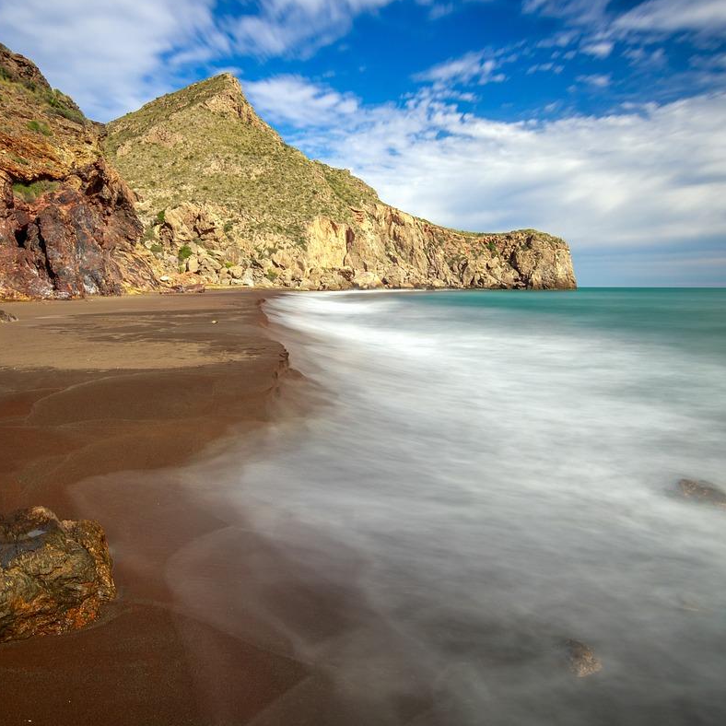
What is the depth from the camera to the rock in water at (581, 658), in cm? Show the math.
Opposite edges: (574, 639), (584, 677)
Real span parallel to the image plane ≈ 21.5 cm
Span in pixels = √((584 - 574)² + (677 - 639)²) = 39 px
Focal length ≈ 460 px
Distance = focal length × real span / span in pixels = 460 × 21.5 / 39 = 253.6 cm
